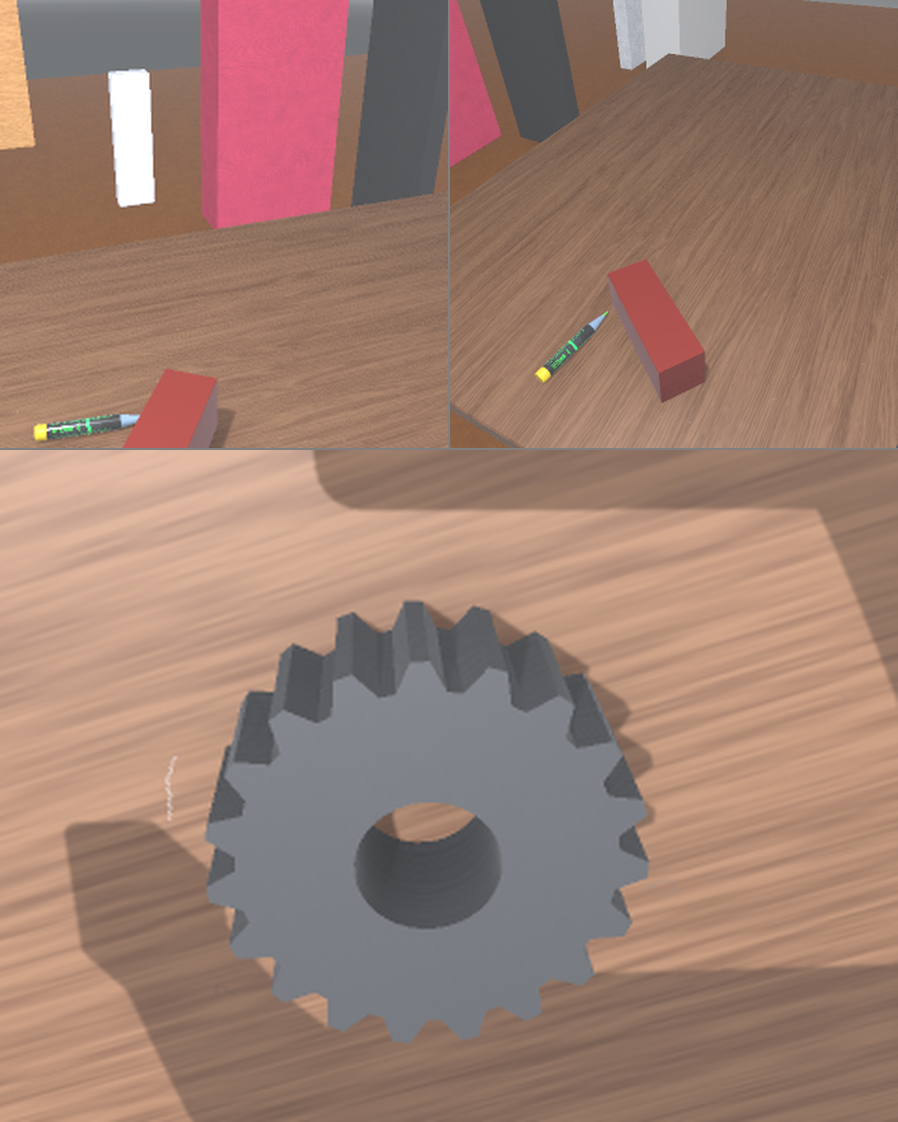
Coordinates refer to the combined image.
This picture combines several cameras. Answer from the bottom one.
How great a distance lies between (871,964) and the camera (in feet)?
0.44

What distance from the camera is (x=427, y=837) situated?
0.402ft

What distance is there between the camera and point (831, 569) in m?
0.11

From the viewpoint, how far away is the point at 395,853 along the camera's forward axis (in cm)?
12.0

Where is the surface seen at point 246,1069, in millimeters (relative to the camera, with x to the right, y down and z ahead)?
(-23, 33, 136)

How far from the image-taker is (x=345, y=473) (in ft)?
0.34

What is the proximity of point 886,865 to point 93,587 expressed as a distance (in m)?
0.09

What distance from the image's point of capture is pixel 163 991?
0.426 ft

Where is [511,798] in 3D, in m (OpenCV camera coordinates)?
(0.006, 0.001, 0.103)

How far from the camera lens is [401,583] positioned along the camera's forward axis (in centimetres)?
10.9

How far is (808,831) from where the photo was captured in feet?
0.41
